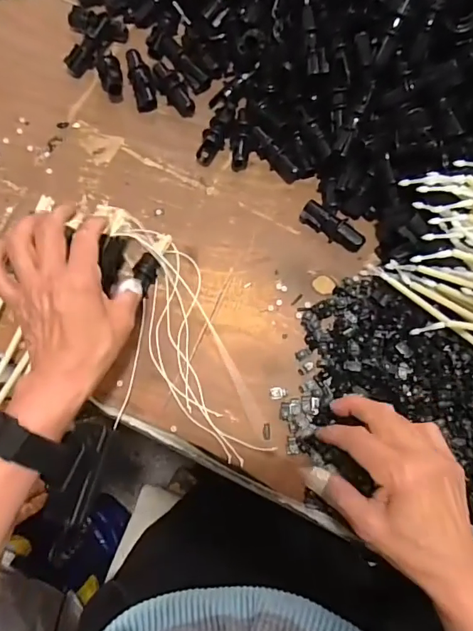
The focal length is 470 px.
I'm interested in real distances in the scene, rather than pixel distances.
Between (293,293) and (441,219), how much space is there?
143mm

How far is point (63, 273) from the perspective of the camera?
1.115 ft

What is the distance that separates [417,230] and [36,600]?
669 millimetres

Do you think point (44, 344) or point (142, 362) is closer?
point (44, 344)

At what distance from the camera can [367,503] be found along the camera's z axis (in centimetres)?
31.3

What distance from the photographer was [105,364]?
343mm

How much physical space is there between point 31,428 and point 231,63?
42.4 cm

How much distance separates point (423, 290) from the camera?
41.5cm

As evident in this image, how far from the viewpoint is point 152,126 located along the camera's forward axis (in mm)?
506

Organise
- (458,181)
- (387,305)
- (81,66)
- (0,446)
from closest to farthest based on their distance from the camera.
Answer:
(0,446) < (458,181) < (387,305) < (81,66)

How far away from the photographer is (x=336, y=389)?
0.416 metres

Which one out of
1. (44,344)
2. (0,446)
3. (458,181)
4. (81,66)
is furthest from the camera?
(81,66)

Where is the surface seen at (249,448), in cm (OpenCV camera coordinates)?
(1.1, 11.5, 40.7)

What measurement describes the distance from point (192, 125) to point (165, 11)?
13.2cm

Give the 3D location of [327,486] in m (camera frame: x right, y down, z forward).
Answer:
(0.063, 0.119, 0.330)

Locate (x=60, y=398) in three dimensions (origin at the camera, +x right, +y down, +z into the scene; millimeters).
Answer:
(-120, 57, 322)

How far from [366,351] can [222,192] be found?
0.705ft

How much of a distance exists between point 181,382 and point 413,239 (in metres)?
0.237

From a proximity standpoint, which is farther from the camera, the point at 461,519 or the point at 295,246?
the point at 295,246

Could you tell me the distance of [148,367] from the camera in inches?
17.18

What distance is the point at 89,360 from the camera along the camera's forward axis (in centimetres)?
33.5

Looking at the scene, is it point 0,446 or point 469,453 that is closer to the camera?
point 0,446

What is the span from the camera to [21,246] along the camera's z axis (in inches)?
13.77
